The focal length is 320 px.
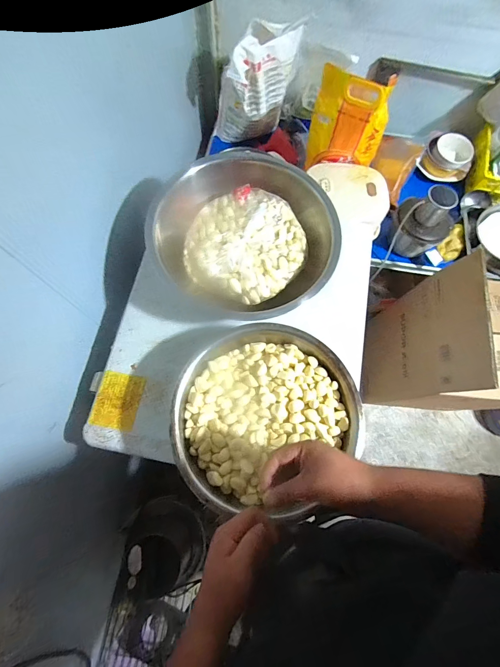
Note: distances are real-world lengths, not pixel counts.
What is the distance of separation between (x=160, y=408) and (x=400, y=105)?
1.43 meters

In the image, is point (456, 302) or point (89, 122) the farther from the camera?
point (456, 302)

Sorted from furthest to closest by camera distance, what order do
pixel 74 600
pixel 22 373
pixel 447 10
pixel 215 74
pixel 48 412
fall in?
pixel 215 74 → pixel 447 10 → pixel 74 600 → pixel 48 412 → pixel 22 373

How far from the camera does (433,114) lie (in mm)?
1271

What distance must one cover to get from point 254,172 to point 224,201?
6.83 inches

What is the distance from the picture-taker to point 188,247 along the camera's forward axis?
65.7 centimetres

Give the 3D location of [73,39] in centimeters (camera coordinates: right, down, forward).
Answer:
(-32.0, -53.3, 58.5)

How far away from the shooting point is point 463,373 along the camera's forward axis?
0.87 meters

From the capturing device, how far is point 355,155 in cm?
95.8

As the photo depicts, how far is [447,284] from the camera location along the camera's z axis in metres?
0.95

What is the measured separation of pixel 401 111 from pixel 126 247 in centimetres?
123.6

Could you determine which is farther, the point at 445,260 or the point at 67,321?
the point at 445,260

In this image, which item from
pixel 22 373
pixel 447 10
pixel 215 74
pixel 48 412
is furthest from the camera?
pixel 215 74

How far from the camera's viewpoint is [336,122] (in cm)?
89.2

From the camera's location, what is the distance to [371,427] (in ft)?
4.90

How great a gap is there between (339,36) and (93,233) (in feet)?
3.47

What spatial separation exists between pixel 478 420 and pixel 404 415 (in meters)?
0.36

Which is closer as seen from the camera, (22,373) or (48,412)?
(22,373)

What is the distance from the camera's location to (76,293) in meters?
0.64

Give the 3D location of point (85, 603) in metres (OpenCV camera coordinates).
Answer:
(-0.482, 0.788, 0.943)

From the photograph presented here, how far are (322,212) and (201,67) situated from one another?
85.7cm

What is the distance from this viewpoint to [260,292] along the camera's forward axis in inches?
25.26

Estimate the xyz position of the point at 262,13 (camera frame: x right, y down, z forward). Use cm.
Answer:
(4.0, -102.8, 103.6)
